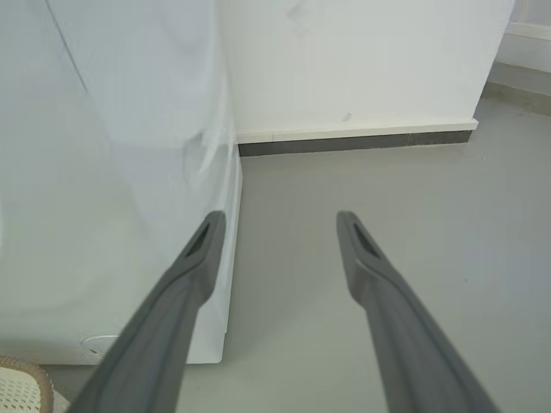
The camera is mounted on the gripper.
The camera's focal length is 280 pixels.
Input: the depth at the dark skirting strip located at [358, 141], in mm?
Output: 832
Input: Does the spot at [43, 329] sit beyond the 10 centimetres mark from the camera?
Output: yes
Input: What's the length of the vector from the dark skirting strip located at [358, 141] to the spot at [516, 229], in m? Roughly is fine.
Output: 0.44
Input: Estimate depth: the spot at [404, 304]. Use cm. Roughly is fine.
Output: 7
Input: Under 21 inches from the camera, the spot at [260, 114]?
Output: no
